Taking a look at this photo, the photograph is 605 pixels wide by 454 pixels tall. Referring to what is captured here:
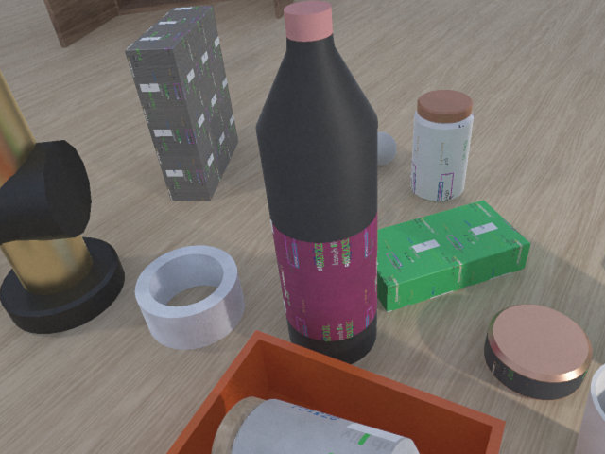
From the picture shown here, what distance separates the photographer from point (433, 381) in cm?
45.3

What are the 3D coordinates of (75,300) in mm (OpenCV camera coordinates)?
(-236, 76, 527)

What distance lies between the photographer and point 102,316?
55.4 cm

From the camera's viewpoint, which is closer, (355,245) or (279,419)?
(279,419)

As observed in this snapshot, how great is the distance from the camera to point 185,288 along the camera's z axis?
0.574 metres

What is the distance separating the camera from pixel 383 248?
542mm

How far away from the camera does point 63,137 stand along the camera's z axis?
0.903 m

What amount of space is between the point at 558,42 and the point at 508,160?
502mm

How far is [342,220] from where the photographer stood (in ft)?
1.207

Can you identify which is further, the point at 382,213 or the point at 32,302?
the point at 382,213

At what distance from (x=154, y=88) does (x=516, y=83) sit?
652 mm

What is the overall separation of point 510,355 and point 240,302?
0.866 ft

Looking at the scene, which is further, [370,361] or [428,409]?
[370,361]

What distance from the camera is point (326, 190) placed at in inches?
13.73

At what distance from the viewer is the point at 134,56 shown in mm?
586

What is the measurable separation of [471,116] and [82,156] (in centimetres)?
61.5

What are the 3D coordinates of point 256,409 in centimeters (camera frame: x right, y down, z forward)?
(-2.9, 11.7, 32.5)
